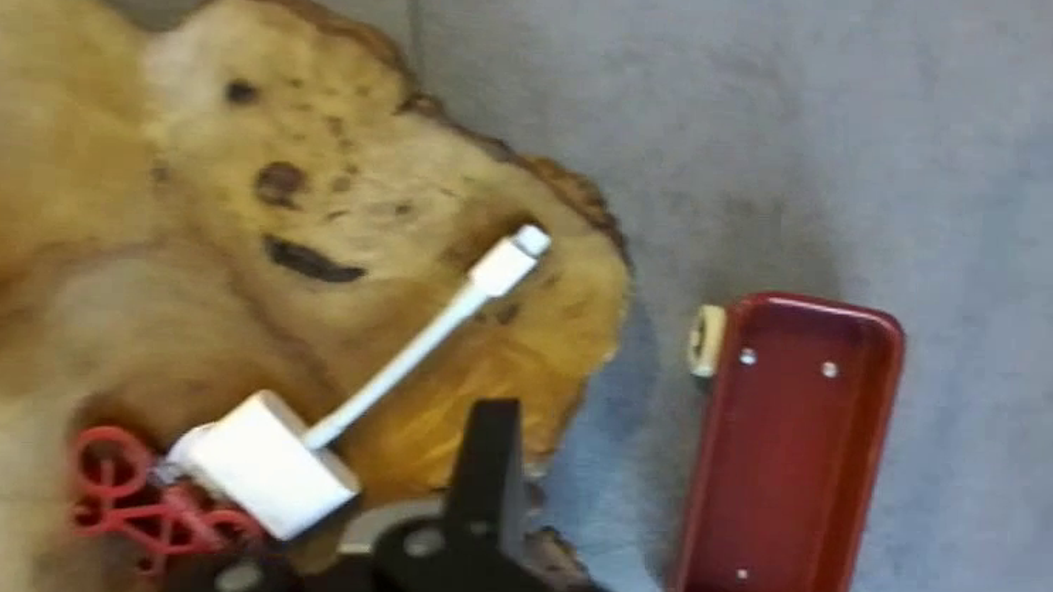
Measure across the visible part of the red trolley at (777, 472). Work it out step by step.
Real span ≈ 5.6 cm
Opposite edges: (695, 459), (872, 489)
Apparent span = √((872 − 695)² + (489 − 459)²) = 180 px
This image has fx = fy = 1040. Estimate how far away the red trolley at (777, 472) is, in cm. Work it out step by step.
Depth = focal length × real span / apparent span = 1040 × 5.6 / 180 = 32.4 cm
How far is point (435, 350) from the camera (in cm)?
27.2
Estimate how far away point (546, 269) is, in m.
0.255
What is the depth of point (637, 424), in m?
0.315
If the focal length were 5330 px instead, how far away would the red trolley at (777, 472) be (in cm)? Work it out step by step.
Depth = focal length × real span / apparent span = 5330 × 5.6 / 180 = 165.8 cm
